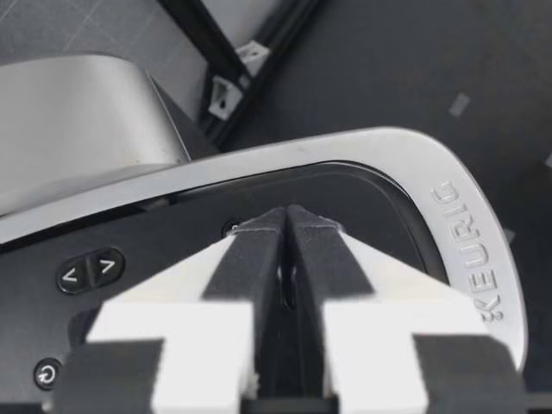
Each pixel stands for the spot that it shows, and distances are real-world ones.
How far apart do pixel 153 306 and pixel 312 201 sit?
0.290ft

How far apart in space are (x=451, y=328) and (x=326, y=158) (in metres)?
0.093

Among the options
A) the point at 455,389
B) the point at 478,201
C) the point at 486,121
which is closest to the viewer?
the point at 455,389

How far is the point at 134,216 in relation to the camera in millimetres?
153

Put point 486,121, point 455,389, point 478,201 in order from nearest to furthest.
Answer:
point 455,389, point 478,201, point 486,121

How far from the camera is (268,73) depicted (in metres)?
0.472

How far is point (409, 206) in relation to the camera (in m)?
0.155

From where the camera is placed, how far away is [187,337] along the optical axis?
0.200 feet

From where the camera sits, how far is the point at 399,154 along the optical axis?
0.154 meters

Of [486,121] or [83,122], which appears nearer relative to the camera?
[83,122]

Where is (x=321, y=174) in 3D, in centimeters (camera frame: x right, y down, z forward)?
(0.8, -0.8, 15.3)

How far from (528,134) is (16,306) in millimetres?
382

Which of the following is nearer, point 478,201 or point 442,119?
point 478,201

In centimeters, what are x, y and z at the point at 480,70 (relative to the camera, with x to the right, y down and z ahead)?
(14.8, -10.6, 43.4)

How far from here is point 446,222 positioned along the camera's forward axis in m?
0.154

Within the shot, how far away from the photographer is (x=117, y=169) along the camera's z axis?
16.7cm

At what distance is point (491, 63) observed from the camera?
1.421ft

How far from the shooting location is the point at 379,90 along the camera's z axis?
1.483 ft

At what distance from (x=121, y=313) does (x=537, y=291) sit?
1.336 feet

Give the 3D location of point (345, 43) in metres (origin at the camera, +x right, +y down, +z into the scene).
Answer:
(0.044, -0.136, 0.464)

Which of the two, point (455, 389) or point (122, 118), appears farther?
point (122, 118)

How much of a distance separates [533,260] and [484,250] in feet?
0.970

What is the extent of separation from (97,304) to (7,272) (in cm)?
2.7
